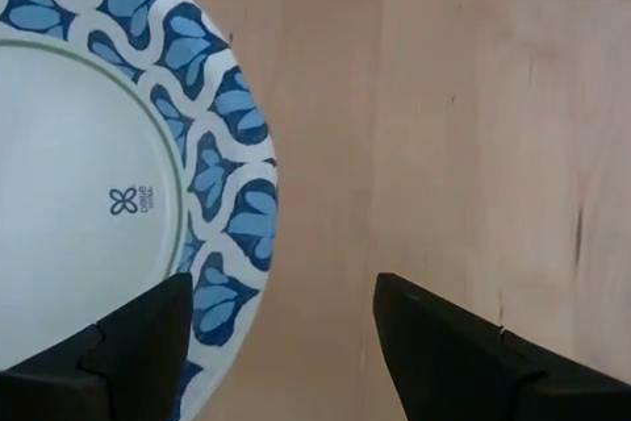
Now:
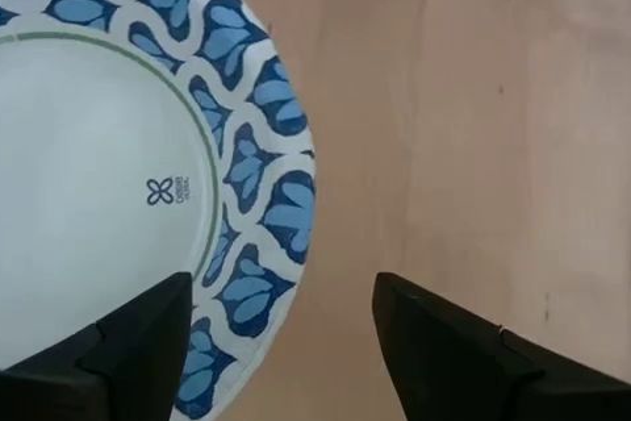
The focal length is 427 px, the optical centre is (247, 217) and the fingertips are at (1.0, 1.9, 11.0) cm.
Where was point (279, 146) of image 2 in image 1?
[241, 155]
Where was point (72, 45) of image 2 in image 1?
[29, 53]
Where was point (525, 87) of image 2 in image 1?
[474, 96]
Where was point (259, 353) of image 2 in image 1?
[226, 361]
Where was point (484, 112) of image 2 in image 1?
[437, 120]
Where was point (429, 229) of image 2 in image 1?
[389, 233]
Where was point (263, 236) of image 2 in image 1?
[227, 244]
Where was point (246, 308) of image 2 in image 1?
[212, 317]
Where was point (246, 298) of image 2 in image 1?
[212, 306]
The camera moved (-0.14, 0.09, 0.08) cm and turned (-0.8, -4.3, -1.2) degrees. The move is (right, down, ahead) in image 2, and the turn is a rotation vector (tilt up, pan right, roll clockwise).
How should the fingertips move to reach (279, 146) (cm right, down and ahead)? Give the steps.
Match in image 1: (241, 155)
Lens distortion: small
Without the rotation = (241, 155) rotated by (0.8, 4.3, 1.2) degrees = (274, 149)
Disparity in x = 274 - 279 = -5 px, too small to triangulate
Estimated depth ≈ 14.0 cm
Right of the camera = (x - centre x) * depth / focal length = (279 - 247) * 14.0 / 427 = 1.0 cm
Down from the camera = (y - centre y) * depth / focal length = (146 - 217) * 14.0 / 427 = -2.3 cm
From the fingertips = (right, down, depth) - fingertips = (1.0, -2.3, 14.0) - (1.0, 1.9, 11.0) = (0.0, -4.2, 3.0) cm
Is that point where the fingertips would close? no
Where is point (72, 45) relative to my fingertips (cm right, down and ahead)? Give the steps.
Match in image 1: (29, 53)
Lens distortion: small
Without the rotation = (29, 53) rotated by (0.8, 4.3, 1.2) degrees = (70, 48)
Disparity in y = 48 - 45 = 3 px, too small to triangulate
Estimated depth ≈ 16.7 cm
Right of the camera = (x - centre x) * depth / focal length = (72 - 247) * 16.7 / 427 = -6.8 cm
Down from the camera = (y - centre y) * depth / focal length = (45 - 217) * 16.7 / 427 = -6.7 cm
From the fingertips = (right, down, depth) - fingertips = (-6.8, -6.7, 16.7) - (1.0, 1.9, 11.0) = (-7.8, -8.6, 5.7) cm
Is that point where the fingertips would close? no
